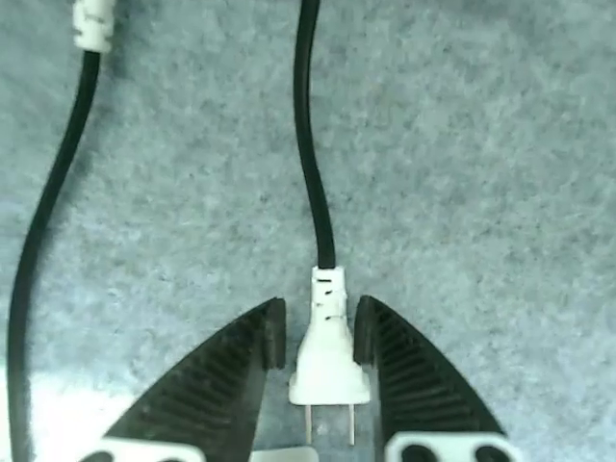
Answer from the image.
**Please report the distance between the lens and the spot at pixel (493, 112). (in centimeters) A rough figure will do. Number only.**
12

**What distance separates the spot at pixel (111, 111) from the camera (centimeters)? A rough figure will do. Number only.**
12

**Is it the spot at pixel (144, 170) or the spot at pixel (404, 399) that's closer to the camera?**
spot at pixel (404, 399)

**Along the viewing direction, how far away is the spot at pixel (539, 193) (centimeters)? A rough figure will do. Number only.**
13

**I want the one farther from the camera, the spot at pixel (241, 265) or the spot at pixel (427, 366).**
spot at pixel (241, 265)

**Estimate the true distance between the spot at pixel (404, 399) and the spot at pixel (539, 193). (in centimeters) A rough figure will do. Number only.**
8

